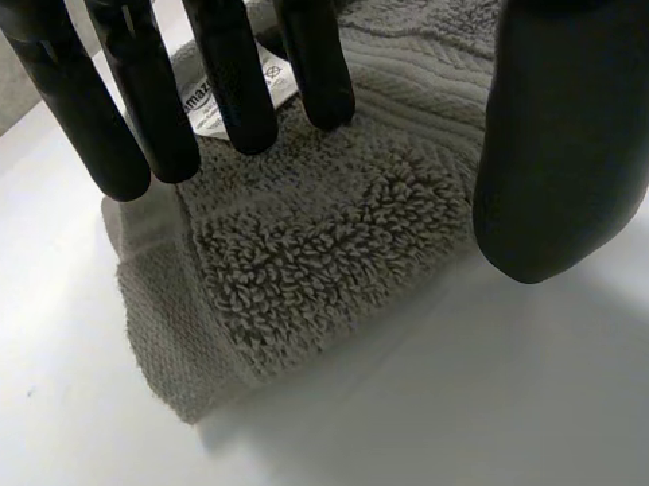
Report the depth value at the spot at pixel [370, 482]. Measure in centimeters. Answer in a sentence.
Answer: The range from the camera to the spot at pixel [370, 482] is 11.3 cm.
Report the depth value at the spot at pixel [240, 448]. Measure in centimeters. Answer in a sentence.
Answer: The range from the camera to the spot at pixel [240, 448] is 12.9 cm.
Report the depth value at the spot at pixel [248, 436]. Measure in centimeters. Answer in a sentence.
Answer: The range from the camera to the spot at pixel [248, 436] is 13.0 cm.
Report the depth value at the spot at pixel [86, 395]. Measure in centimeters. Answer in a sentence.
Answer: The range from the camera to the spot at pixel [86, 395] is 16.8 cm.
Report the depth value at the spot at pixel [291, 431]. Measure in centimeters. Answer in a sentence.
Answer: The range from the camera to the spot at pixel [291, 431] is 12.6 cm.
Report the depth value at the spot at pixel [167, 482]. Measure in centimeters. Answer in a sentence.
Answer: The range from the camera to the spot at pixel [167, 482] is 13.3 cm.
